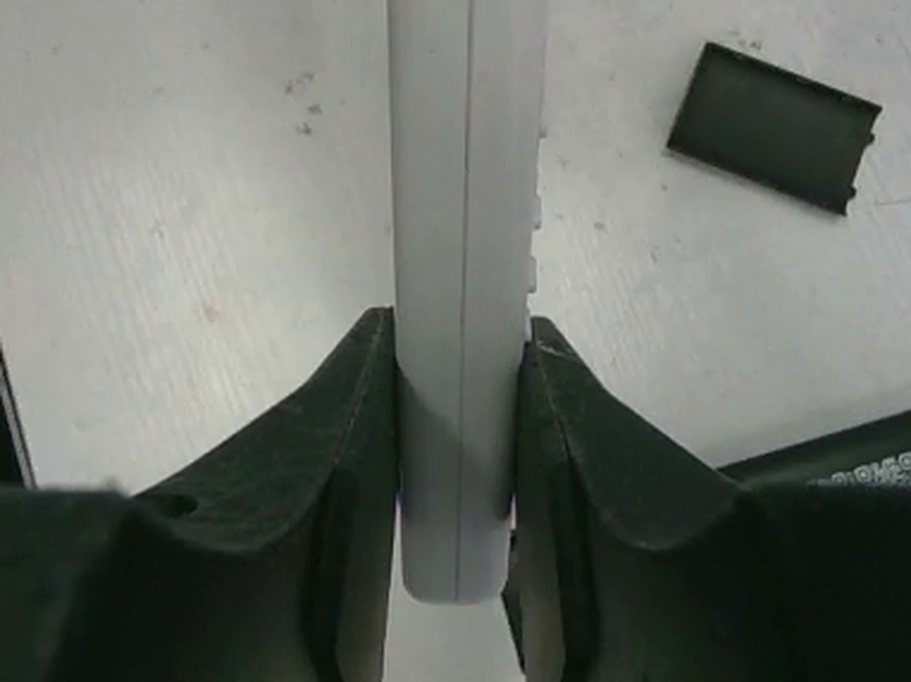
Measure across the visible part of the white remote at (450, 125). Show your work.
True span ≈ 1.6 cm
Edges: (393, 124), (538, 127)
Span in pixels = sqrt((538 - 393)^2 + (127 - 124)^2) = 145 px
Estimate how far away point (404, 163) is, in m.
0.105
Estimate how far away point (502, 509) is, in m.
0.132
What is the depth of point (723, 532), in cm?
4.2
